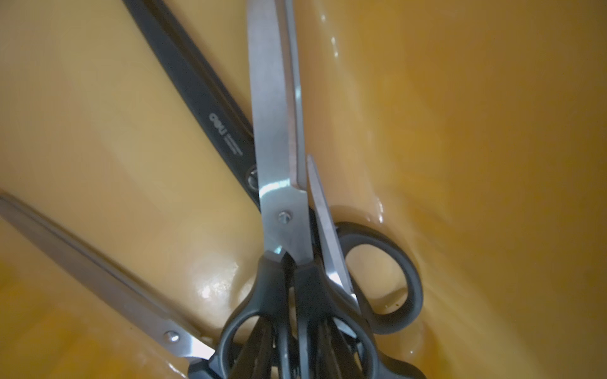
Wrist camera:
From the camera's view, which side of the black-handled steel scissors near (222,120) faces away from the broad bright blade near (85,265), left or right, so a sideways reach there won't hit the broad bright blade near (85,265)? Right
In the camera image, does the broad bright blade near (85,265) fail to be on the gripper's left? No
